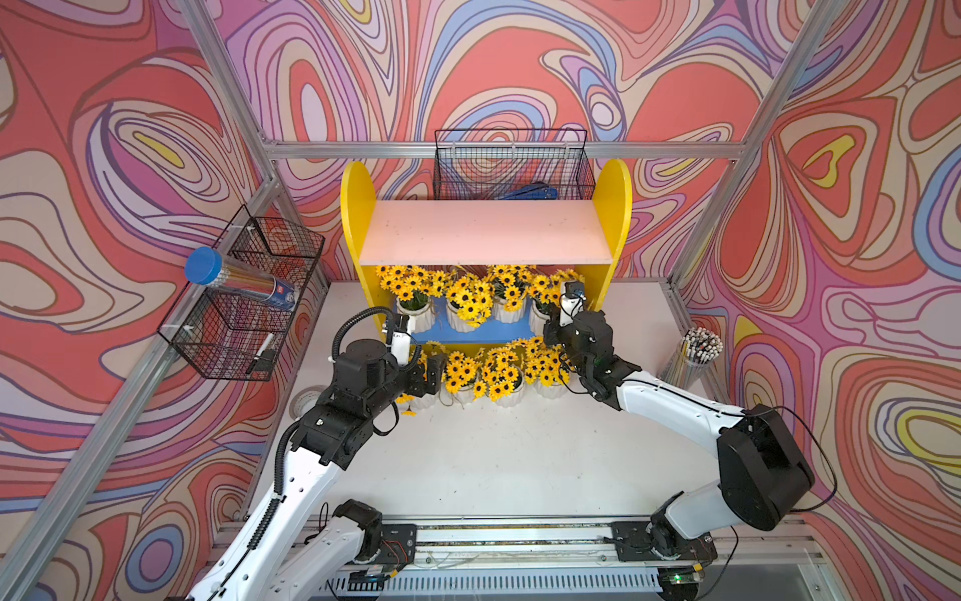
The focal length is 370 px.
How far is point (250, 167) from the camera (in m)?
0.88
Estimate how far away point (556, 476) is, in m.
0.84
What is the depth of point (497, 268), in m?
0.85
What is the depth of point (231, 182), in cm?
81.6
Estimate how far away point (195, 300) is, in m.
0.67
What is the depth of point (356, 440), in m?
0.49
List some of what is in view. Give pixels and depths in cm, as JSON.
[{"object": "clear tube blue cap", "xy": [205, 266], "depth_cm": 64.0}, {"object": "blue object in back basket", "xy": [538, 191], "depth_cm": 90.3}]
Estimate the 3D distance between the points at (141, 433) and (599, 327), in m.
0.80
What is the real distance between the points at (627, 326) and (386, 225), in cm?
76.0
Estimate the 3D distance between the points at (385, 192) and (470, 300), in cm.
45.2
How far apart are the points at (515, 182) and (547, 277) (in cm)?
34.1
